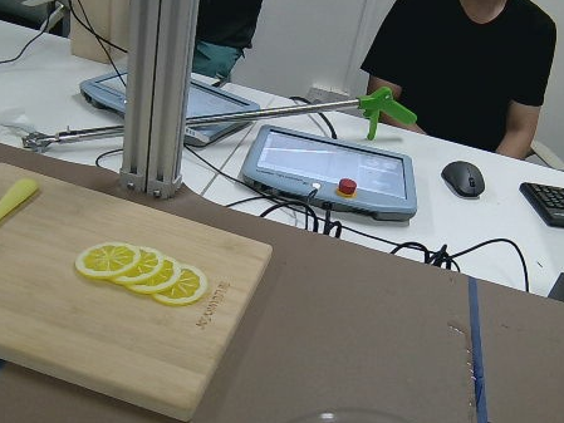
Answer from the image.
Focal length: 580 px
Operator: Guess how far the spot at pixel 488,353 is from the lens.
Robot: 57.7 centimeters
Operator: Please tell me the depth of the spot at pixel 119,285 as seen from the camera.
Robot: 53.5 centimeters
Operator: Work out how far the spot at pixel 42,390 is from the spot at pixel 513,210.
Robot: 90.8 centimeters
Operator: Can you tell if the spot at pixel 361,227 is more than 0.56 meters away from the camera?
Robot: yep
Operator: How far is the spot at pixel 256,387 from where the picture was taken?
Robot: 48.6 centimeters
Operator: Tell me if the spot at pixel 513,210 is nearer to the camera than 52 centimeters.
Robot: nope
